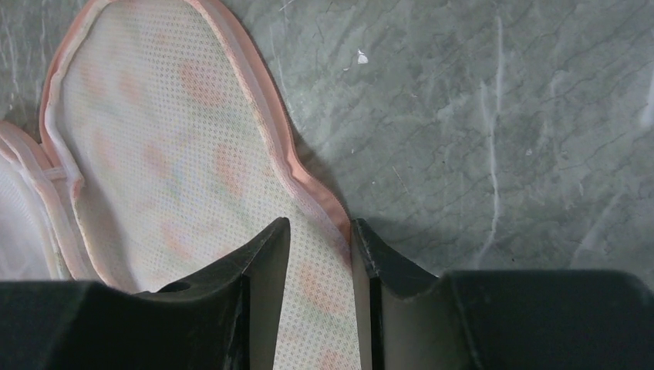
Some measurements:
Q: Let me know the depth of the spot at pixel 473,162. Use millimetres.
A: Approx. 127 mm
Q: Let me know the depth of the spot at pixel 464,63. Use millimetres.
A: Approx. 122 mm
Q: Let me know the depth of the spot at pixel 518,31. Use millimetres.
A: Approx. 114 mm
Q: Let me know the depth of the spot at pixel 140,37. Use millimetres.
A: Approx. 189 mm
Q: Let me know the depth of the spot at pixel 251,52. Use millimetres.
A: Approx. 159 mm
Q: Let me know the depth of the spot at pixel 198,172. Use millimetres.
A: Approx. 187 mm
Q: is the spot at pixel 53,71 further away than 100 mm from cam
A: Yes
